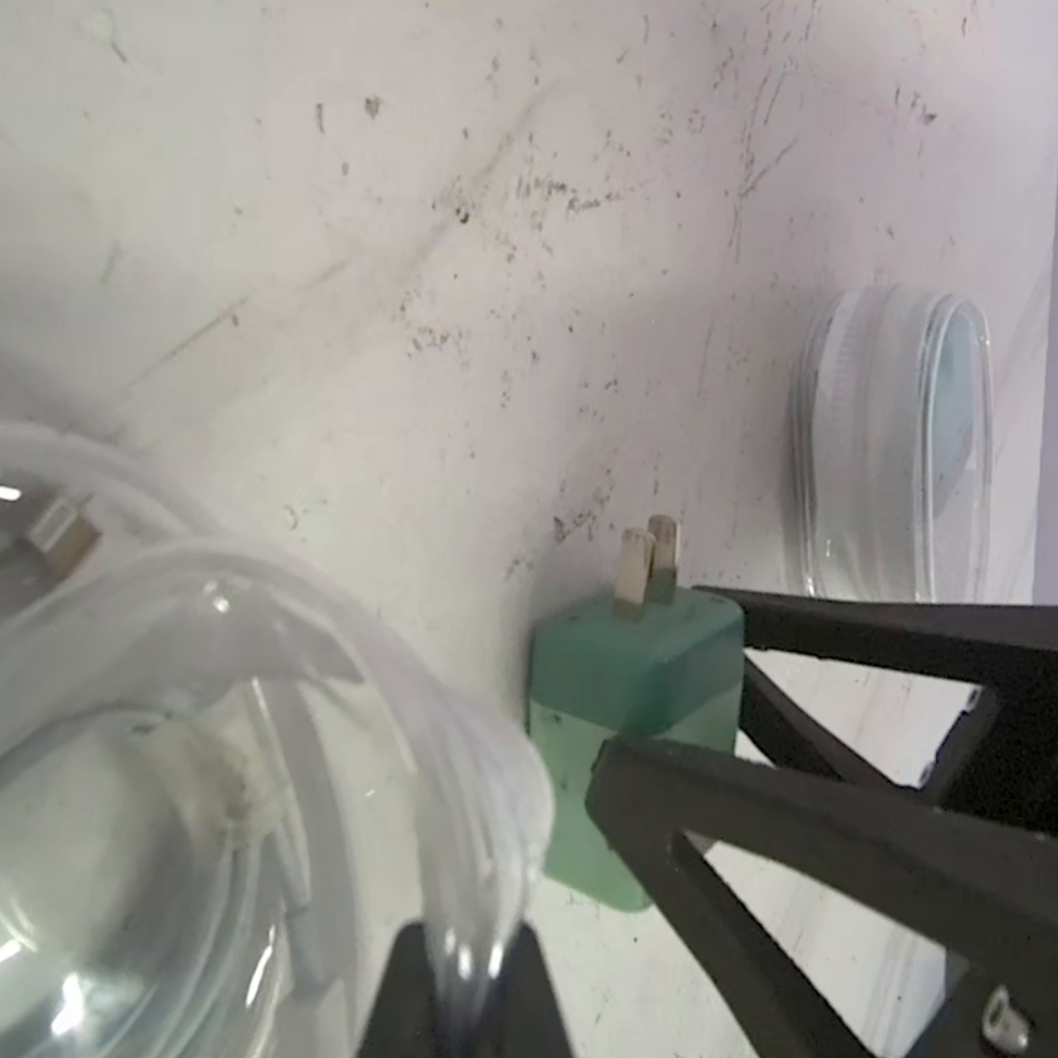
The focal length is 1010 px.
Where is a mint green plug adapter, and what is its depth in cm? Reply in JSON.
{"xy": [633, 656], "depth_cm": 17.2}
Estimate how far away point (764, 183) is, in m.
0.258
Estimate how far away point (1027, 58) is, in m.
0.513
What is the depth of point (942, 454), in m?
0.283
